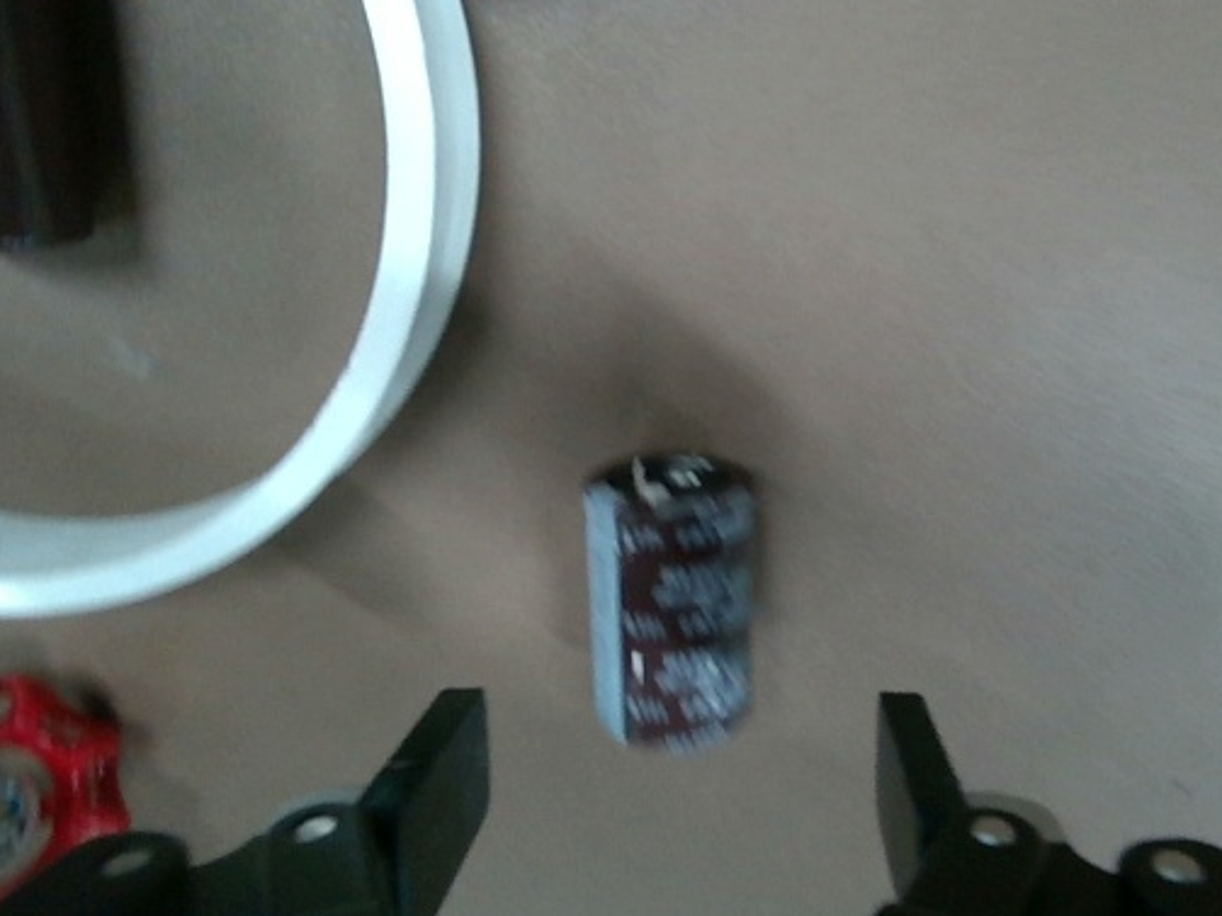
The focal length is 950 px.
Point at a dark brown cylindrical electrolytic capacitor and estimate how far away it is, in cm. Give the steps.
Position in the image: (669, 518)
Edges: (670, 455), (670, 749)
Size in the image = 749 − 455 = 294 px
Physical size ≈ 5.2 cm
Depth = focal length × physical size ÷ size in the image = 950 × 5.2 ÷ 294 = 16.8 cm
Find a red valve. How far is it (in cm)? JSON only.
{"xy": [37, 788], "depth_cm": 17.3}
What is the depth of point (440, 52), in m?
0.141
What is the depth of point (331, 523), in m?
0.180
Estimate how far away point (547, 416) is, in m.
0.175
